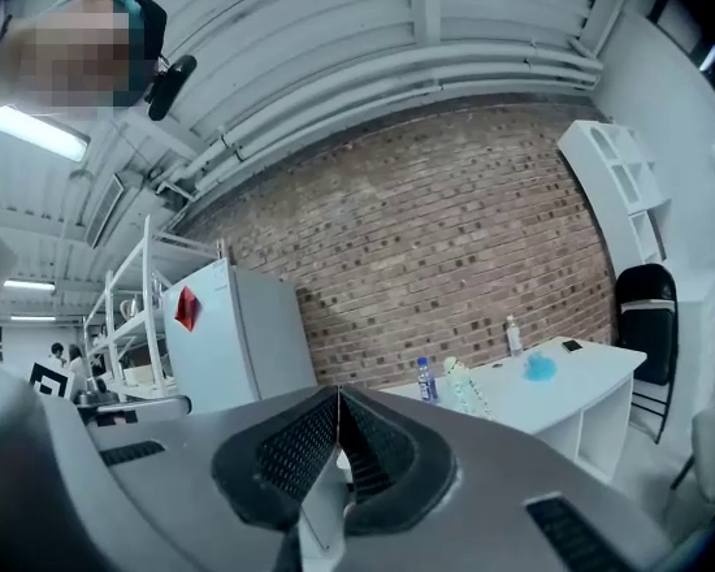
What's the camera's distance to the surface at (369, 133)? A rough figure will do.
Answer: It's roughly 122cm from the lens.
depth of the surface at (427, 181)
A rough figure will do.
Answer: About 111cm from the camera.
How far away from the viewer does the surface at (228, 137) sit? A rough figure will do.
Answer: 95cm.
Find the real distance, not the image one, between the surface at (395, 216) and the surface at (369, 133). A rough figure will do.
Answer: About 71cm apart.
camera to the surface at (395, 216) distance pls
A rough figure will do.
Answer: I'd estimate 113cm.
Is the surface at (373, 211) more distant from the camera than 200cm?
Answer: no
